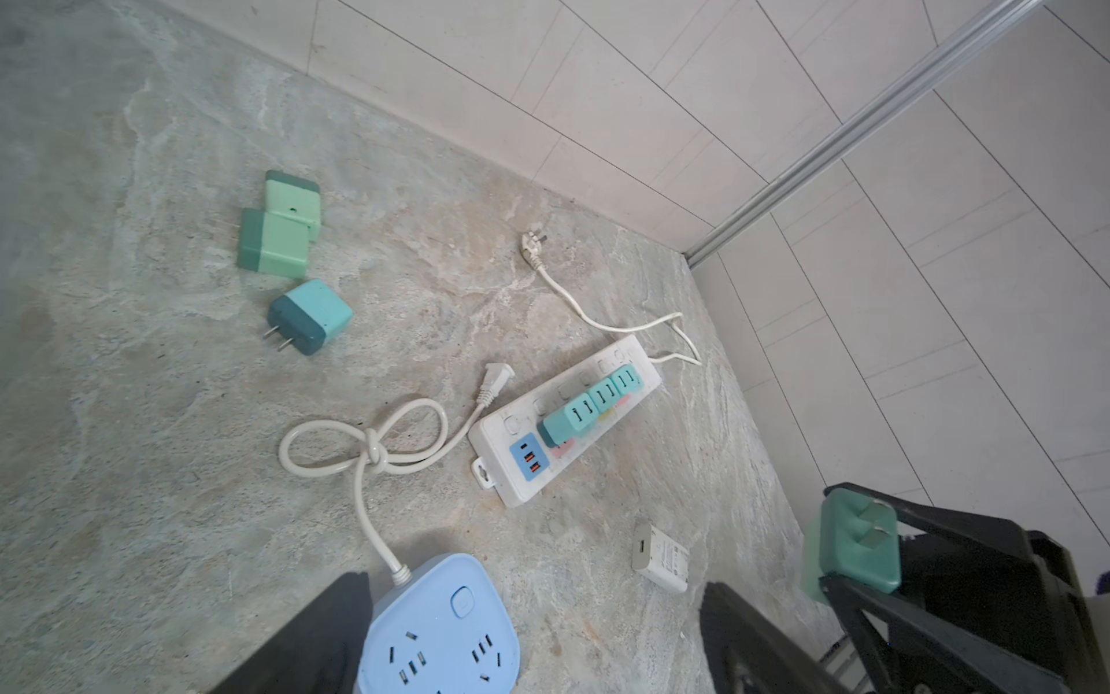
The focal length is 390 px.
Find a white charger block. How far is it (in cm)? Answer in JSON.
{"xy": [661, 557], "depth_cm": 40.1}
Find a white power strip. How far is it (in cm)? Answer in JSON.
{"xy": [506, 437], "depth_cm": 34.5}
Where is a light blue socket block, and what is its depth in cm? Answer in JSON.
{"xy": [576, 415], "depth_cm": 34.7}
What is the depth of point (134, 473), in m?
0.219
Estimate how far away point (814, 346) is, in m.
0.721
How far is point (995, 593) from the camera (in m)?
0.183
